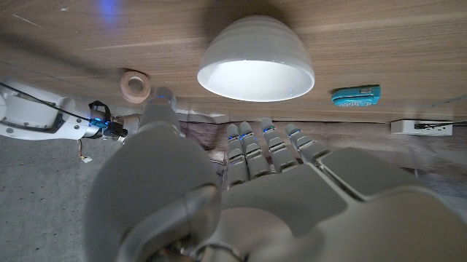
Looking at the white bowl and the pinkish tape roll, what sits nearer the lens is the white bowl.
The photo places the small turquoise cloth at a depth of 0.340 metres.
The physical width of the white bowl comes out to 0.105 metres.
